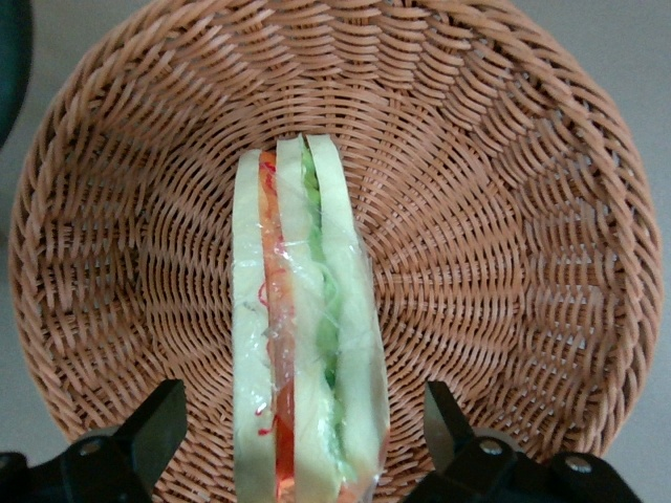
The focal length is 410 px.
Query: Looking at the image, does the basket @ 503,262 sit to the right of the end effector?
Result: Yep
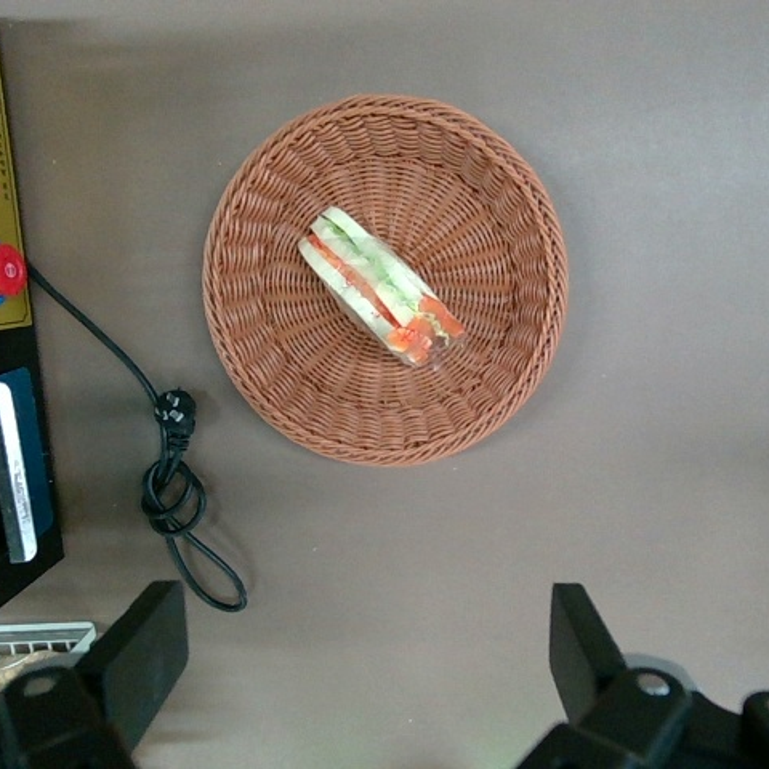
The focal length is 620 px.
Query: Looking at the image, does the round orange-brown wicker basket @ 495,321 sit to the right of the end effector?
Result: Yep
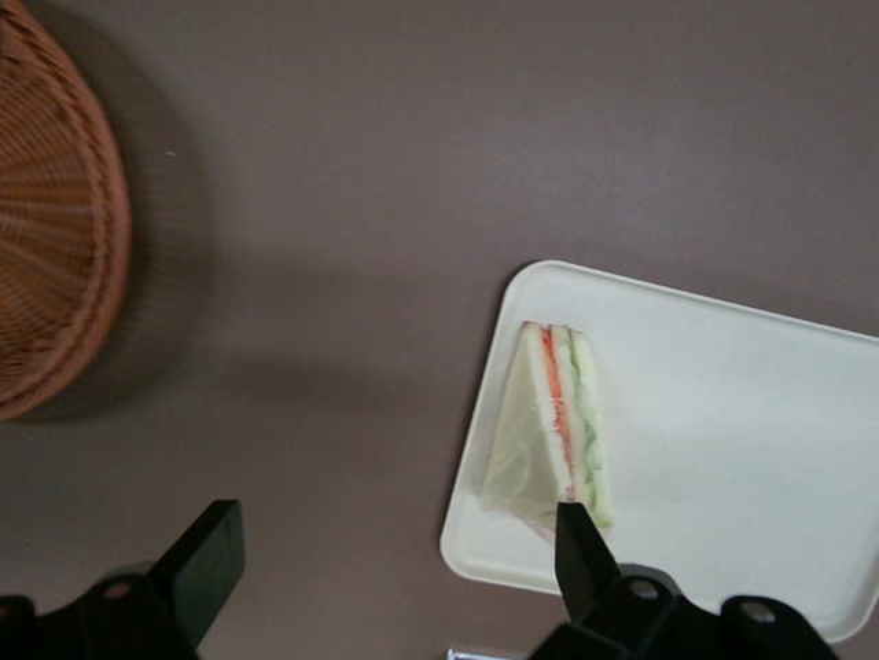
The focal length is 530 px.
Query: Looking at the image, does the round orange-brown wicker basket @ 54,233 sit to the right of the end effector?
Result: Nope
